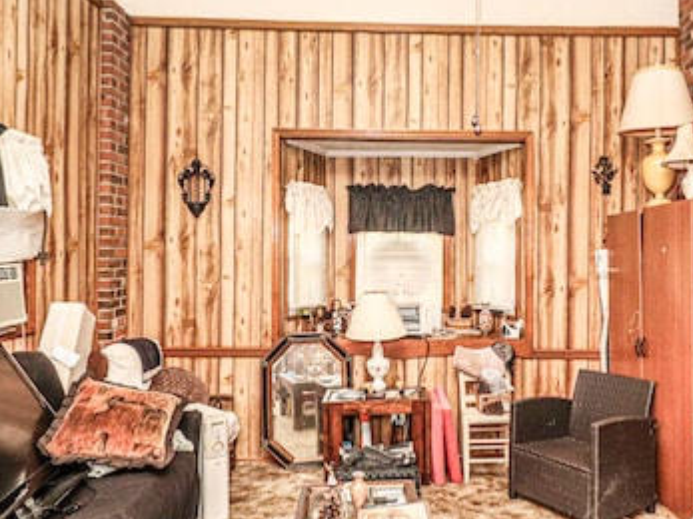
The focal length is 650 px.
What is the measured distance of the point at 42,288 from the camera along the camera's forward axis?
3.57m

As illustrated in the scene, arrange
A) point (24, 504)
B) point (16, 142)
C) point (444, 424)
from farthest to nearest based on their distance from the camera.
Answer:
point (444, 424) > point (16, 142) > point (24, 504)

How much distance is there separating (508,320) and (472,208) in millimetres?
1103

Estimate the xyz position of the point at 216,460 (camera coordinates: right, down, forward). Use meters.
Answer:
(-0.64, 1.00, 3.28)

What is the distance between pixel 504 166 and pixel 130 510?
3936 millimetres

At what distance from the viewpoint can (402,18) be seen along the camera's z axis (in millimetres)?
4493

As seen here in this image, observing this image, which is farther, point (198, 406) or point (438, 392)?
point (438, 392)

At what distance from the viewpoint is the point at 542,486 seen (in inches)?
139

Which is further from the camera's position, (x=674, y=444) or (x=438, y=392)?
(x=438, y=392)

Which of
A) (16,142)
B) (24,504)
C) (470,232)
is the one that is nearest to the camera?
(24,504)

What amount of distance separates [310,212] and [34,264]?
2.31 metres

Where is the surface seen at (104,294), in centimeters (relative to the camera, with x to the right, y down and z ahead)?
(-154, 22, 424)

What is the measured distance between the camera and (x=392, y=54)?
451cm

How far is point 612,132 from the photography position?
14.6 feet

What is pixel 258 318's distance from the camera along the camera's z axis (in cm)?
458

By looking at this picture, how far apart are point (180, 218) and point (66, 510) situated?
2.44 metres

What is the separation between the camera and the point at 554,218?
14.8ft

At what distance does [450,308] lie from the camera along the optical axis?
563 cm

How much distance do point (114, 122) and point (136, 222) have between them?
0.69m

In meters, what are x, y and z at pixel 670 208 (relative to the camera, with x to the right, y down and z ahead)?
(1.74, -0.27, 3.36)

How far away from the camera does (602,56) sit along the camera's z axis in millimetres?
4458

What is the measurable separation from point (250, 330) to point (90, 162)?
151cm

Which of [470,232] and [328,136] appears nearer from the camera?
[328,136]
